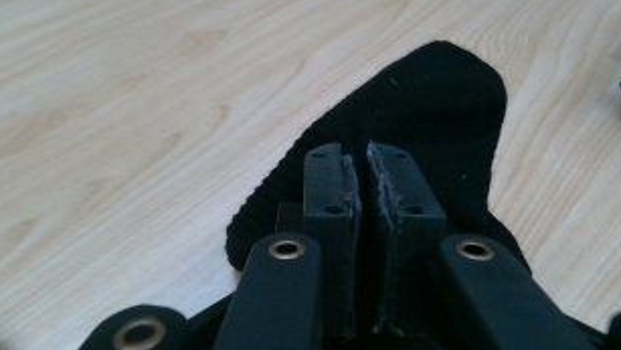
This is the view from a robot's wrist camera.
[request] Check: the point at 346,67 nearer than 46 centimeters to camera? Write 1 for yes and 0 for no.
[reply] 1
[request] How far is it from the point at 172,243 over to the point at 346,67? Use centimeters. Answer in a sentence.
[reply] A string stretched from the point at 172,243 to the point at 346,67 would measure 15.9 centimeters.
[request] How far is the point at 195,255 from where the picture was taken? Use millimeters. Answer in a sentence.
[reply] The camera is separated from the point at 195,255 by 207 millimeters.
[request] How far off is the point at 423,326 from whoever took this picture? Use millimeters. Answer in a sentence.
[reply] Relative to the camera, the point at 423,326 sits at a depth of 82 millimeters.
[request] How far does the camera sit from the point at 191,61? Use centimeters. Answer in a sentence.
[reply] Seen from the camera, the point at 191,61 lies at a depth of 28.9 centimeters.
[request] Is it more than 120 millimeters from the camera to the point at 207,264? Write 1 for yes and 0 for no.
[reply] 1
